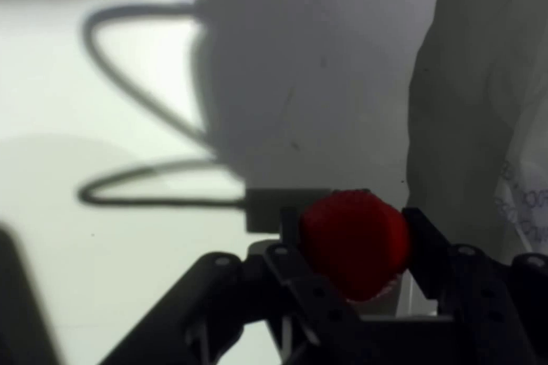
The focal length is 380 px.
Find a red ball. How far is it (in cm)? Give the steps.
Pixel: (355, 238)
Edge pixels: (320, 200), (390, 280)
Size in the image = sqrt((390 - 320)^2 + (280 - 200)^2) = 106 px
Physical size ≈ 3.9 cm
Depth = focal length * physical size / size in the image = 380 * 3.9 / 106 = 14.0 cm
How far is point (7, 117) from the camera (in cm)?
17.7
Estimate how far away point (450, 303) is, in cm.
10.9
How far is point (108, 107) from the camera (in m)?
0.175
